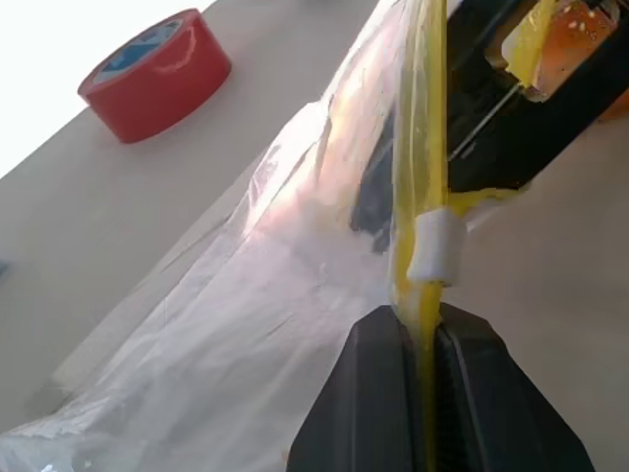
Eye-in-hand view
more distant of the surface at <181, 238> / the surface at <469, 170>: surface at <181, 238>
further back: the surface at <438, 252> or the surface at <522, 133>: surface at <522, 133>
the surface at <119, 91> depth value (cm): 45.2
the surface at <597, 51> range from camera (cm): 11.7
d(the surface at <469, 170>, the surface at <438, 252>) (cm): 5.5
